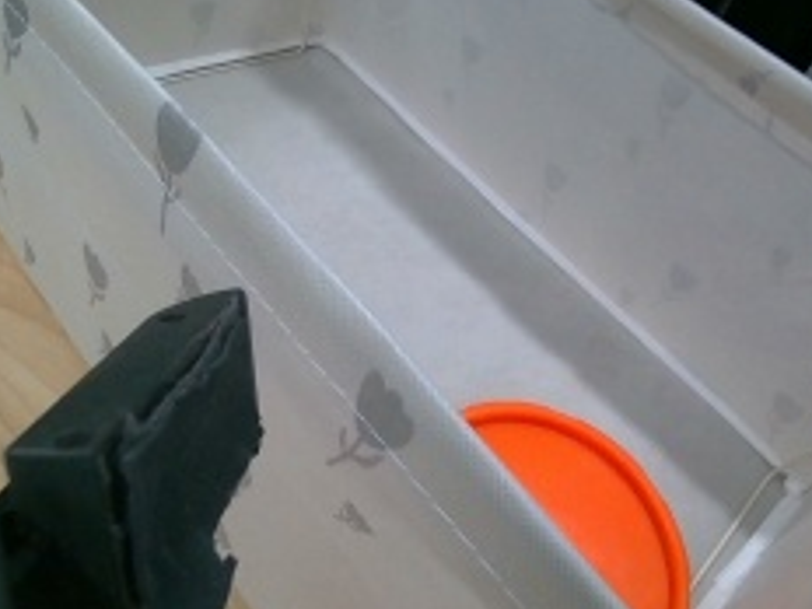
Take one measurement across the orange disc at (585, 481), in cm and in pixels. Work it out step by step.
True size ≈ 12.0 cm
Endpoints: (513, 399), (689, 599)
Size in the image = √((689 - 513)² + (599 - 399)²) = 266 px
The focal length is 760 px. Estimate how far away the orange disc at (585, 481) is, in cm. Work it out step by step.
Distance from the camera = focal length × true size / size in the image = 760 × 12.0 / 266 = 34.3 cm
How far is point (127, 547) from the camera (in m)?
0.07
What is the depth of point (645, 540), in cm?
35.2
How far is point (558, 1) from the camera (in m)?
0.43
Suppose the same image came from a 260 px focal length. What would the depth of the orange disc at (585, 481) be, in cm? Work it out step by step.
Distance from the camera = focal length × true size / size in the image = 260 × 12.0 / 266 = 11.7 cm
